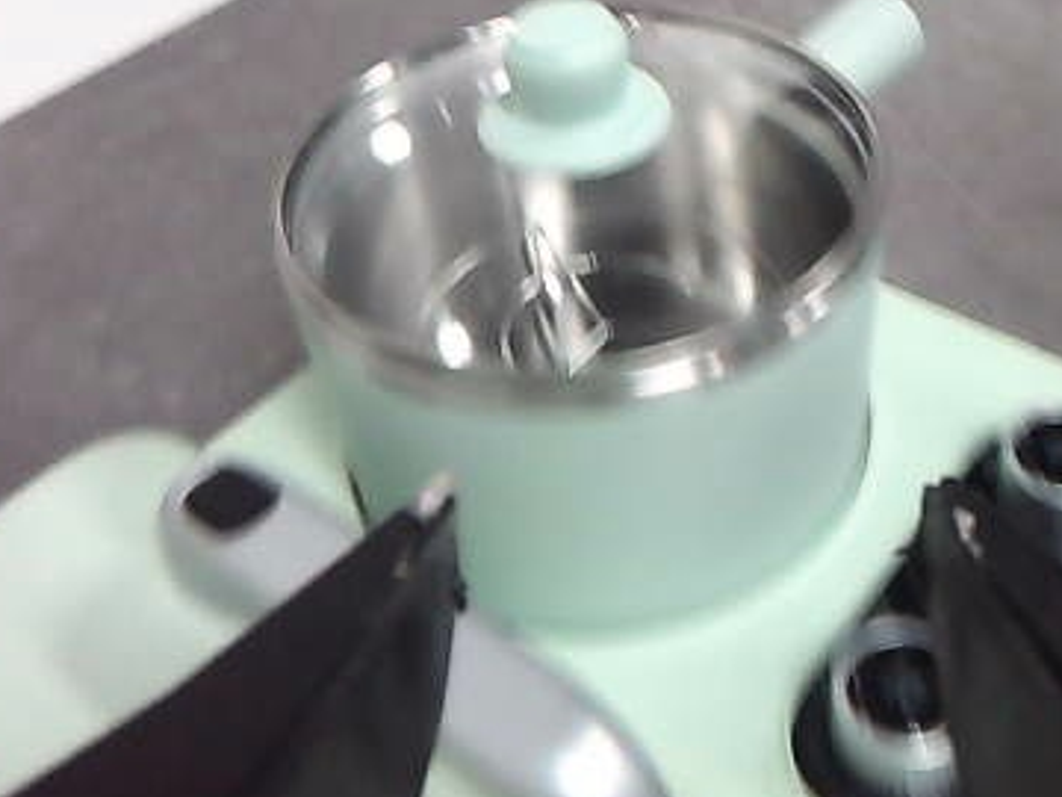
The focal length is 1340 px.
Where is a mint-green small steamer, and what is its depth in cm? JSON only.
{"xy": [505, 211], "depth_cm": 41.6}
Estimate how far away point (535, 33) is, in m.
0.33
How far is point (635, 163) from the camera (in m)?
0.33
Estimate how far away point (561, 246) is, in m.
0.42
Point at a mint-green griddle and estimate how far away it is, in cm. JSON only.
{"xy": [48, 624], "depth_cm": 31.8}
